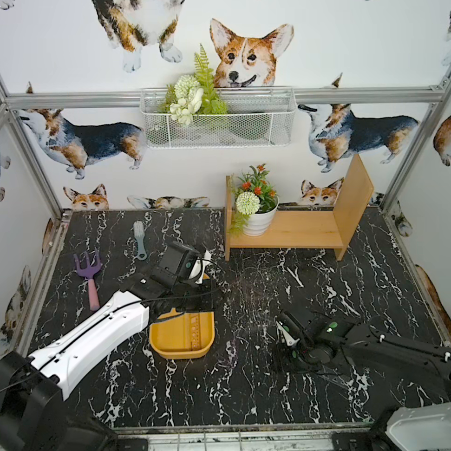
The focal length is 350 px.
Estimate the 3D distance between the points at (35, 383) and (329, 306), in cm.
78.5
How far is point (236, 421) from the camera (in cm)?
80.4
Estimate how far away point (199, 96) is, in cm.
79.9
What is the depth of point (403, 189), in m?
1.19
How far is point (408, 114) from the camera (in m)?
1.02
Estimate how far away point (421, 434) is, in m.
0.58
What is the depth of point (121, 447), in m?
0.76
